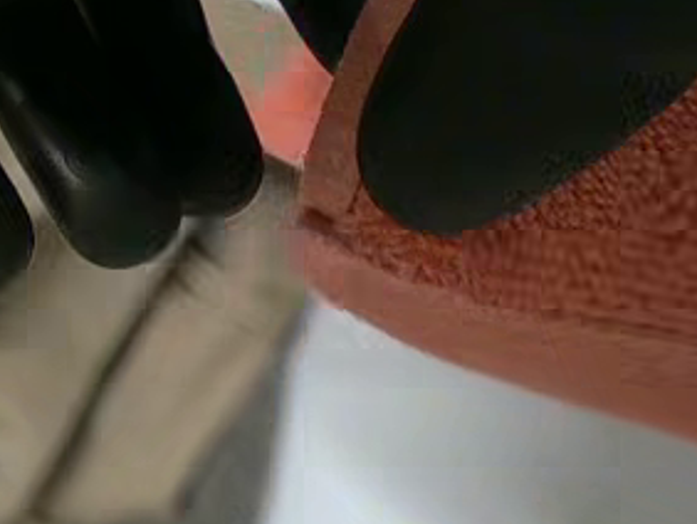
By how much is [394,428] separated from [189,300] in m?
0.09

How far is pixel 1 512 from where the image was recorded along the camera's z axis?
348 millimetres

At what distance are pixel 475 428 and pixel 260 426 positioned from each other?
94 millimetres

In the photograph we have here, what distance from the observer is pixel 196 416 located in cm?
35.0

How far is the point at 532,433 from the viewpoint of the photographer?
27.3 cm

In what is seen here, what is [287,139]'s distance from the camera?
0.33m

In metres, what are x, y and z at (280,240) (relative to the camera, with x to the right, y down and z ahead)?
(-0.025, -0.007, 0.349)

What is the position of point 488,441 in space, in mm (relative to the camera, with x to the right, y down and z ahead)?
(39, 51, 283)

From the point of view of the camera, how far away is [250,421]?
0.35 metres

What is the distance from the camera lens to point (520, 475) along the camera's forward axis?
0.891ft

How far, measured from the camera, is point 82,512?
0.36m

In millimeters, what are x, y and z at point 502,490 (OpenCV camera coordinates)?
(42, 63, 274)

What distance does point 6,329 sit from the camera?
347mm

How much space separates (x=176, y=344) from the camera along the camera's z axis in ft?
1.16

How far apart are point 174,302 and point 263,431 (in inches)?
2.25
